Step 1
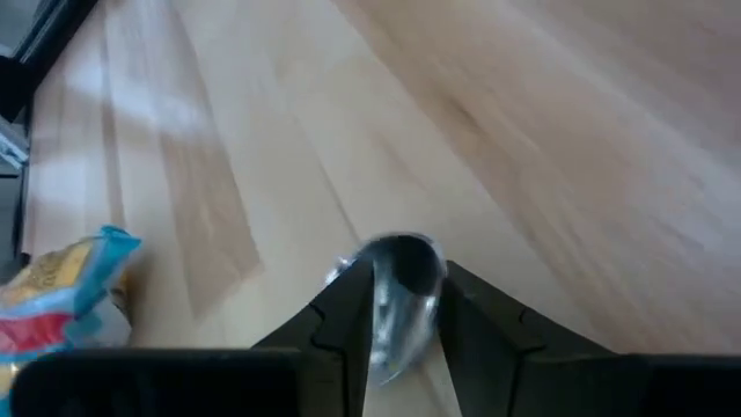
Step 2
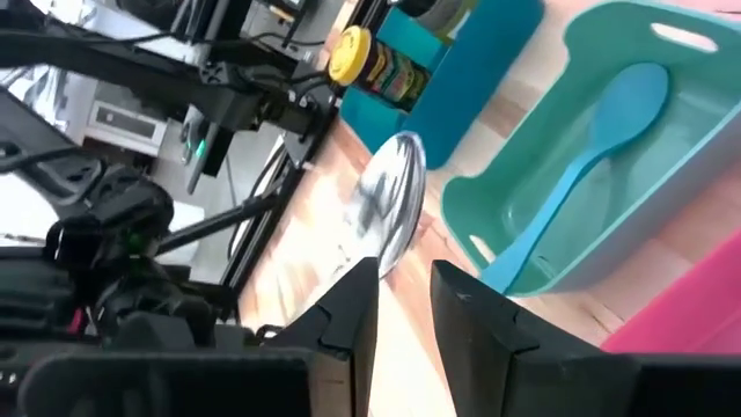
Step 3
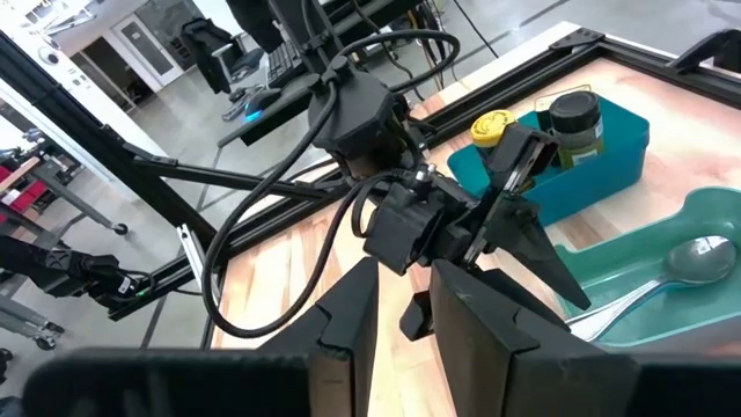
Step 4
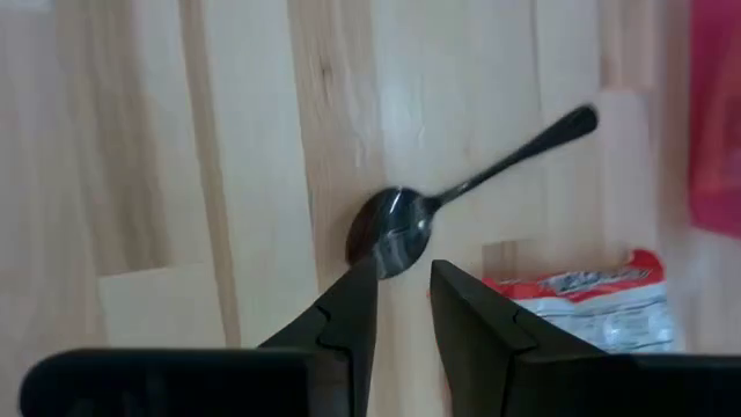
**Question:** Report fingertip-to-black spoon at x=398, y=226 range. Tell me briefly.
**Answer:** 2.4 inches in a straight line.

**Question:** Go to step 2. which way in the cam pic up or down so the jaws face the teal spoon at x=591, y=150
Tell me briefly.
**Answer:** Shift up.

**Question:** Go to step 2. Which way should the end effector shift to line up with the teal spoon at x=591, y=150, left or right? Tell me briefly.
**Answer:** Looks like right.

